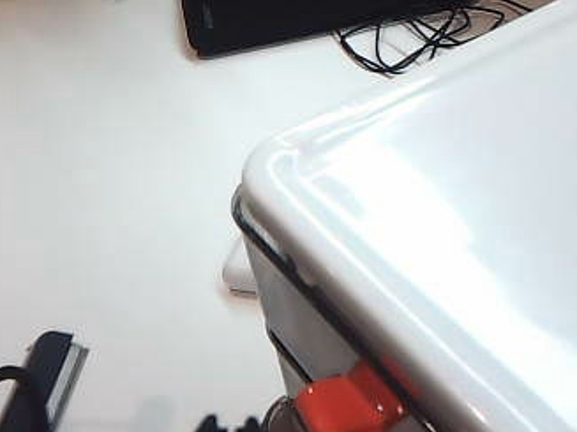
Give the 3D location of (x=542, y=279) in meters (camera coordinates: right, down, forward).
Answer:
(0.055, 0.014, 0.176)

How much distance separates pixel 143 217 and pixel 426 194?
0.415 meters

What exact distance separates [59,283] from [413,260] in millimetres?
411

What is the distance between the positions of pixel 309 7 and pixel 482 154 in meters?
0.582

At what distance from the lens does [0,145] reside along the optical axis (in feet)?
2.242

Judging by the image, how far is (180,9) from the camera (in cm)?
83.4

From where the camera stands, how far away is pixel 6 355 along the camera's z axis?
0.510m

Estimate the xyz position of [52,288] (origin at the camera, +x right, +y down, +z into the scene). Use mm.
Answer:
(-157, 47, 548)

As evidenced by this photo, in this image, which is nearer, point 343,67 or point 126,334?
point 126,334

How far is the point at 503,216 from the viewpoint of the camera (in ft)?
0.626

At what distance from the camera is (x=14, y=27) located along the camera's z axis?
0.850 meters

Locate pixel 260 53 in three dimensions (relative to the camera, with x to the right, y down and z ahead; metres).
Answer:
(-0.027, -0.152, 0.743)

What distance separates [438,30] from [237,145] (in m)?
0.234

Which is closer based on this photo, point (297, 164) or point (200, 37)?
point (297, 164)

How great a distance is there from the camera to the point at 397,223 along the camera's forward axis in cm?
19.3

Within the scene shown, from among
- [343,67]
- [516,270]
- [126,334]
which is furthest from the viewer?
[343,67]

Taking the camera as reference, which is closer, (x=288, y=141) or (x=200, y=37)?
(x=288, y=141)

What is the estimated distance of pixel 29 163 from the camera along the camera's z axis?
65.8 centimetres

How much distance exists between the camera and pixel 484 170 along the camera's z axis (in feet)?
0.666

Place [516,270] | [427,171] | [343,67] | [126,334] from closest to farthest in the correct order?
[516,270], [427,171], [126,334], [343,67]

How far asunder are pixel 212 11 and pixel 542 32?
57.0 centimetres

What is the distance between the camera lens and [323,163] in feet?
0.693
